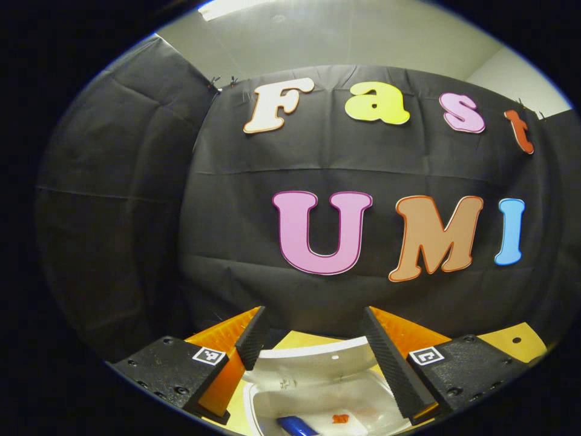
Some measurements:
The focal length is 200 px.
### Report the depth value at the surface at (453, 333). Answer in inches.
15.5 in

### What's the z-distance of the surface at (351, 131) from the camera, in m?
0.513 m

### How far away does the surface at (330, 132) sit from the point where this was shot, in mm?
533 mm

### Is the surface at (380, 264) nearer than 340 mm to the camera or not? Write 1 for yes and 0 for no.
0

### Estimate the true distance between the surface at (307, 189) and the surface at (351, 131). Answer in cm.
25.0 cm

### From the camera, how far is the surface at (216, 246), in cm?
65.8 cm

